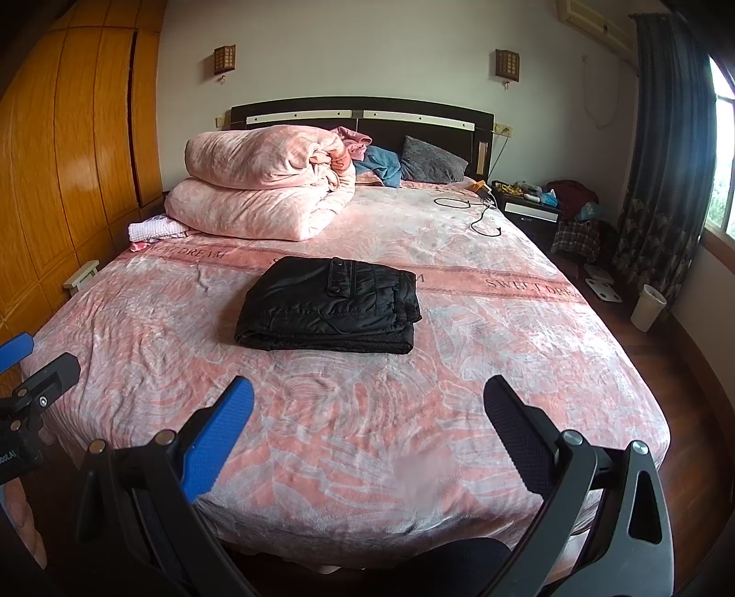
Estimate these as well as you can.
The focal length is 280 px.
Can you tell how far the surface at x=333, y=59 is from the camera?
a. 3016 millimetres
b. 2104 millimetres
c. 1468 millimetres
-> c
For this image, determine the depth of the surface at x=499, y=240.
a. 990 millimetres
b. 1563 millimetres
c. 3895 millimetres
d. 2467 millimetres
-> a
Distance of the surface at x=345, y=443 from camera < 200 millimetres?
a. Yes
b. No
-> b
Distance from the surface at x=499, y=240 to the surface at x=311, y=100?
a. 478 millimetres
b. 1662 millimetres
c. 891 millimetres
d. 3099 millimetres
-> b
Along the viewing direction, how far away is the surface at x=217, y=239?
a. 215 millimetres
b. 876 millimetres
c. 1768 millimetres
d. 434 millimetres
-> b
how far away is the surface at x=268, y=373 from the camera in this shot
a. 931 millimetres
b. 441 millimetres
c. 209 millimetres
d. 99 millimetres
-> b
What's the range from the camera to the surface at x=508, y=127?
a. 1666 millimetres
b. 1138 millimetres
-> a
